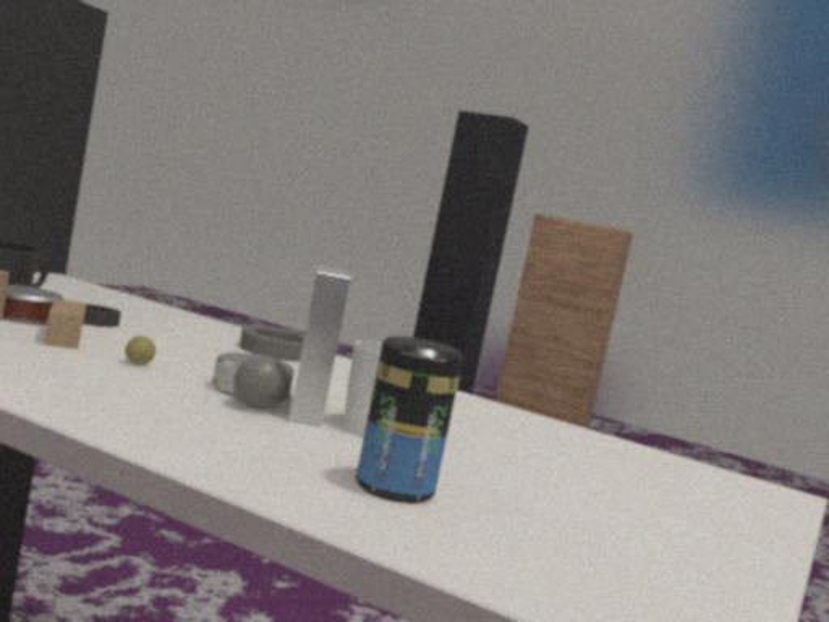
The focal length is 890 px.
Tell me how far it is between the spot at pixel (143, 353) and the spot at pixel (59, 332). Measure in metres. 0.106
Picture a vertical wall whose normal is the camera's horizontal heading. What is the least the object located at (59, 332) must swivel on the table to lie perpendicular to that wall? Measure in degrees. 20
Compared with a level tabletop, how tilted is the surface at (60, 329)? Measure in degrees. 90
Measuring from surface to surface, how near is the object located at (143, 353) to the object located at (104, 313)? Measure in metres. 0.194
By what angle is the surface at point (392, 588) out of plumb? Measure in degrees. 0
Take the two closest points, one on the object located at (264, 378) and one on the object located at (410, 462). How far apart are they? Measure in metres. 0.172
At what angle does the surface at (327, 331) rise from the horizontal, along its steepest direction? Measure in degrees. 90
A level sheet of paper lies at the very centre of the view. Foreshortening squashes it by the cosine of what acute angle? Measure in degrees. 84
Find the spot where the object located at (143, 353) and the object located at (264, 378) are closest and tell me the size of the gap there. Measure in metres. 0.132
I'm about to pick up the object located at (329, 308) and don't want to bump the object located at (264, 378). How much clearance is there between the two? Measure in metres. 0.007
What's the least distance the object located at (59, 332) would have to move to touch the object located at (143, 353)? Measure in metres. 0.060
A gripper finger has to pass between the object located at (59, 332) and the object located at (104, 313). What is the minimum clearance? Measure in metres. 0.064
